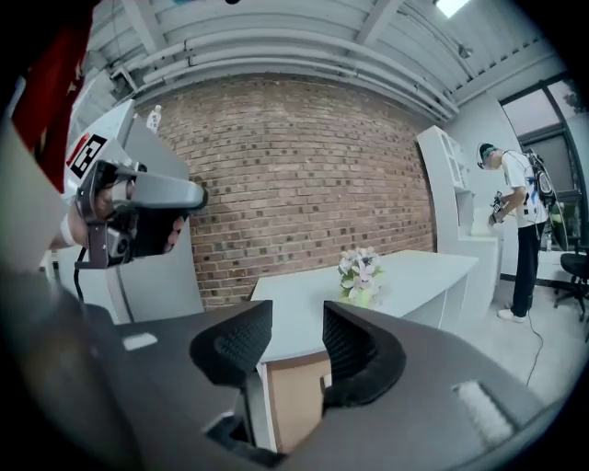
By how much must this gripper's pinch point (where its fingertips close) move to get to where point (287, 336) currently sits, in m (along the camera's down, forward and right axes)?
(0.200, 0.189, -0.013)

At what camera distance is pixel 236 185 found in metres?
0.79

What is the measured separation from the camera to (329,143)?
0.91 m

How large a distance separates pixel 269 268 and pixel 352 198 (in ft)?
2.40

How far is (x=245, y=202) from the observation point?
0.80 metres

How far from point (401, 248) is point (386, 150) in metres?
0.88

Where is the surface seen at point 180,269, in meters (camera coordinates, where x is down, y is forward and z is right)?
(0.174, 0.554, -0.563)

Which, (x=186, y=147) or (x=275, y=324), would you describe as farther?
(x=186, y=147)

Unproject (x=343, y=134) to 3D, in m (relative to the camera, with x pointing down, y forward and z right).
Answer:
(-0.784, 0.931, 0.379)

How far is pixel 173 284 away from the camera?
1.558 ft

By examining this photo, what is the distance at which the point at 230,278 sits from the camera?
0.78 m

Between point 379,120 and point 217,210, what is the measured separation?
1.64 meters

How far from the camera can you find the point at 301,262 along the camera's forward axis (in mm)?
855

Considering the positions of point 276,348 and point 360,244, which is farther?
point 360,244

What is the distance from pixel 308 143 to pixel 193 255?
3.511ft

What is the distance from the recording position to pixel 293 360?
236mm

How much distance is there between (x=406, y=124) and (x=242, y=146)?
178.5 centimetres

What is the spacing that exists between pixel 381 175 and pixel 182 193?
4.170 feet

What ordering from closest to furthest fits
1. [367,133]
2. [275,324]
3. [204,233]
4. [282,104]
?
[275,324]
[204,233]
[282,104]
[367,133]

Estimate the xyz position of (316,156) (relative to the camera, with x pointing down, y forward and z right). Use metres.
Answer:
(-0.533, 0.886, 0.141)

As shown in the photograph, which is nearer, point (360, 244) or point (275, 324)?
point (275, 324)

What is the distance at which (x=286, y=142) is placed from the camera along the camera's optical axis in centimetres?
85.0

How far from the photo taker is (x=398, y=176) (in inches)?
40.20

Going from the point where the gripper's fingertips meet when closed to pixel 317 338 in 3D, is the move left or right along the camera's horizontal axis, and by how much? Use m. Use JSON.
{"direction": "right", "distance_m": 0.059}

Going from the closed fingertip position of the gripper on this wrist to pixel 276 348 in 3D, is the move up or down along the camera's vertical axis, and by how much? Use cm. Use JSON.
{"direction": "down", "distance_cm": 20.3}

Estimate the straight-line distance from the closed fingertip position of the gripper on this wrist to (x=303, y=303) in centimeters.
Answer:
40.2

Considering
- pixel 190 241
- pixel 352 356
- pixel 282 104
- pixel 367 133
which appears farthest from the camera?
pixel 367 133
